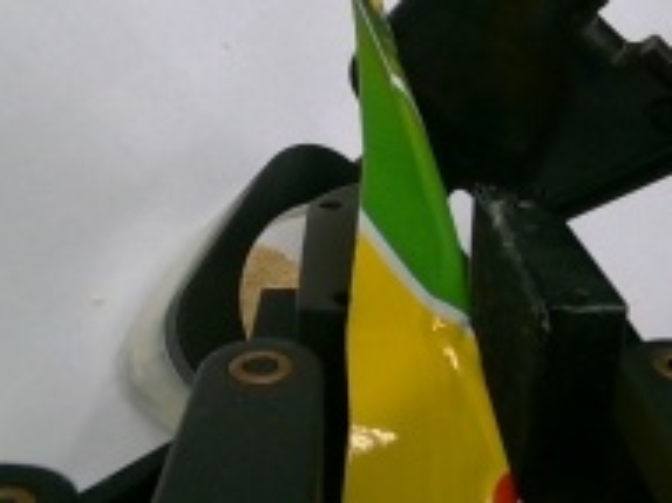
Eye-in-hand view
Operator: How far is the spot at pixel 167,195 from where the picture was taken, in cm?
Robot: 27.3 cm
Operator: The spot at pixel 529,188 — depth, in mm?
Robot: 201 mm
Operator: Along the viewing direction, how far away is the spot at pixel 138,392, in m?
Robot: 0.251 m
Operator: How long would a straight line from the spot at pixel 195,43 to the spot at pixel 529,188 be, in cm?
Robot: 15.3 cm
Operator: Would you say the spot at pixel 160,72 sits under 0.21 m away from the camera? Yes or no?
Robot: no
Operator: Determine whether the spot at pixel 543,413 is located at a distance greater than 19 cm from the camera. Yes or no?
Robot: no
